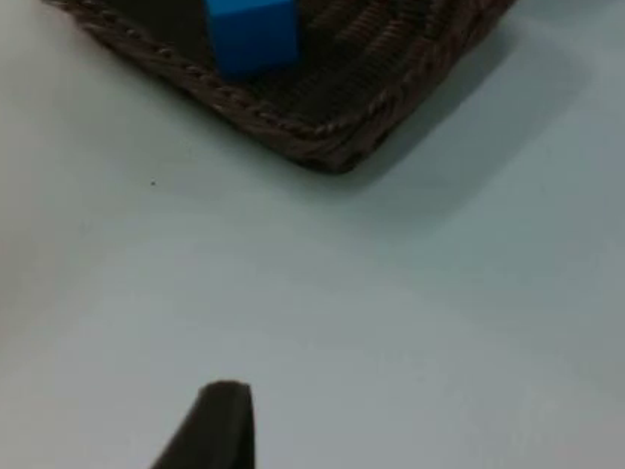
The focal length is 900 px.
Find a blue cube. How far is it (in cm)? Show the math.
Location: (250, 12)
Opposite edges: (207, 24), (294, 6)
Apparent span = √((294 - 207)² + (24 - 6)²) = 89 px
Physical span ≈ 5.2 cm
Distance from the camera = focal length × physical span / apparent span = 900 × 5.2 / 89 = 52.6 cm
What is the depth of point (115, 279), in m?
0.482
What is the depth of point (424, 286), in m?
0.469
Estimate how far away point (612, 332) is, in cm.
44.7
